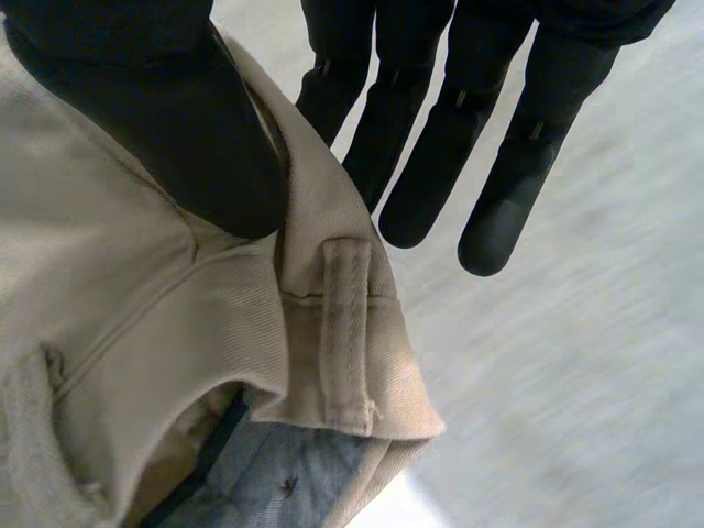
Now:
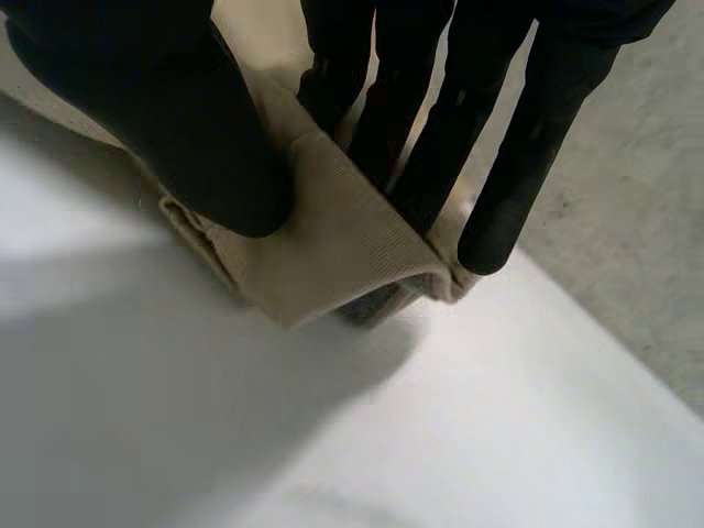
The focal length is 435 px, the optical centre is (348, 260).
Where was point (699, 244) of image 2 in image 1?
[505, 454]
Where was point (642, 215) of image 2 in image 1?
[461, 418]
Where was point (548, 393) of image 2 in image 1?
out of view
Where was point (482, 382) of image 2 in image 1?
out of view
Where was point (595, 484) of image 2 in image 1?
out of view
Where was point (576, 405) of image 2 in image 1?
out of view
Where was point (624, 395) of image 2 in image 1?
out of view
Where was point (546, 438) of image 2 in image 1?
out of view
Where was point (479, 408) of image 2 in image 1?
out of view
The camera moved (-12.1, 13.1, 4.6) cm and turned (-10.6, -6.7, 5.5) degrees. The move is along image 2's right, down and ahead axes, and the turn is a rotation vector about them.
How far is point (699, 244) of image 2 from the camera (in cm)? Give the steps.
In image 1: (505, 454)
Lens distortion: small
Corrected for the turn = (505, 454) rotated by (10.6, 6.7, -5.5) degrees = (568, 353)
Disparity in x = 568 − 699 = -131 px
Pixels from centre = 568 − 348 = 220 px
Depth = (focal length × move right − pixels from centre × move ahead) ÷ disparity = (435 × (-12.1) − 220 × 4.6) ÷ (-131) = (-5263.5 − 1012) ÷ (-131) = -6275.5 ÷ (-131) = 47.9 cm
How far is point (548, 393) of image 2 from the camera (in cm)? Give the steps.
In image 1: out of view, so can't triangulate
Estimated depth ≈ 24.1 cm
